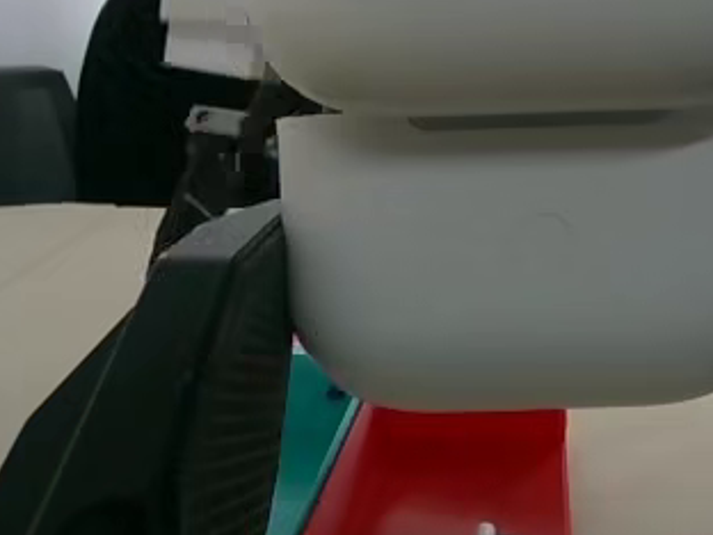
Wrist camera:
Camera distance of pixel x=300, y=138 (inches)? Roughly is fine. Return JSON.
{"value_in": 4}
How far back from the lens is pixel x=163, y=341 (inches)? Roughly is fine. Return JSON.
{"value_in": 3}
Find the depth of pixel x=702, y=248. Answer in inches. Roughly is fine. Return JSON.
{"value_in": 3}
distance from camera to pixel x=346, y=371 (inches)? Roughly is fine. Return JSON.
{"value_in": 4}
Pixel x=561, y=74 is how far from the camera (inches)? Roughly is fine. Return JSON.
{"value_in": 3}
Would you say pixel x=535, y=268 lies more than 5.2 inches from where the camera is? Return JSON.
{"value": false}
